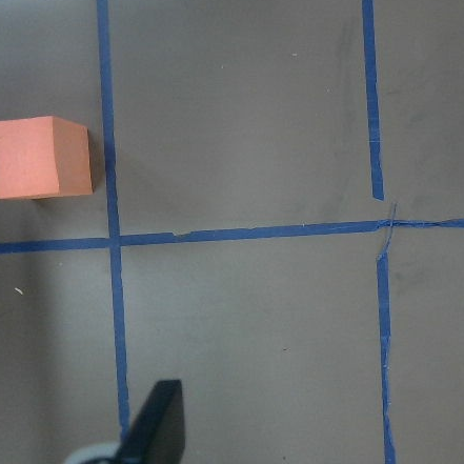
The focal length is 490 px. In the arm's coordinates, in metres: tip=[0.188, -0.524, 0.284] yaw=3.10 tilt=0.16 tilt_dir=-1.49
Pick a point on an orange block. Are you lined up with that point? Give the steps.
Orange block: pixel (36, 156)
Going straight down, the gripper lands at: (315, 292)
Offset right in the picture ≈ -0.221 m
Offset up in the picture ≈ 0.119 m
Picture right, in the arm's axes = (cos(yaw), sin(yaw)) = (cos(3.10), sin(3.10)) = (-0.999, 0.042)
Picture up, in the arm's axes = (-sin(yaw), cos(yaw)) = (-0.042, -0.999)
Move = offset right × picture right + offset up × picture up = -0.221 × (-0.999, 0.042) + 0.119 × (-0.042, -0.999) = (0.216, -0.128) m
Goal = tip + move = (0.188, -0.524) + (0.216, -0.128) = (0.404, -0.652) m
Length of the move = √(0.216² + (-0.128)²) = 0.251 m
Lined up (within 0.02 m)? 0.251 ≥ 0.02, so no
